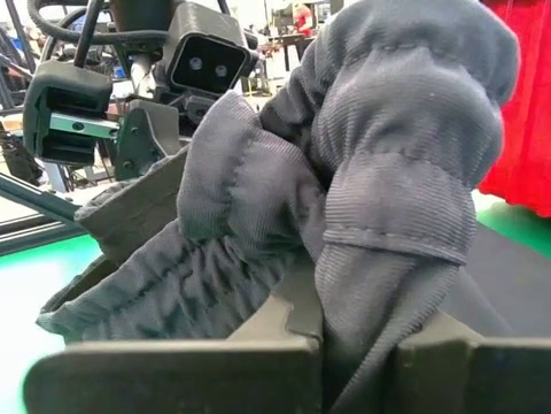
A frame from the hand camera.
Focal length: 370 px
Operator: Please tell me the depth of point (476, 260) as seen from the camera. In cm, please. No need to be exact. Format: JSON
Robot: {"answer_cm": 31}
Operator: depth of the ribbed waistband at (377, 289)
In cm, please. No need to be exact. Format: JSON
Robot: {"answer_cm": 7}
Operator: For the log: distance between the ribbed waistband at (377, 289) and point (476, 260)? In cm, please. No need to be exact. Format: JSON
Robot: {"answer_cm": 29}
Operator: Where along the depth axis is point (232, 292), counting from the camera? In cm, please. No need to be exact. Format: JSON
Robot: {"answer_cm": 12}
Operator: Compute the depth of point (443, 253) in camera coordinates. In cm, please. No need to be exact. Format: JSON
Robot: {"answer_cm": 7}
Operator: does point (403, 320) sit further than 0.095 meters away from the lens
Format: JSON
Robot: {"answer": false}
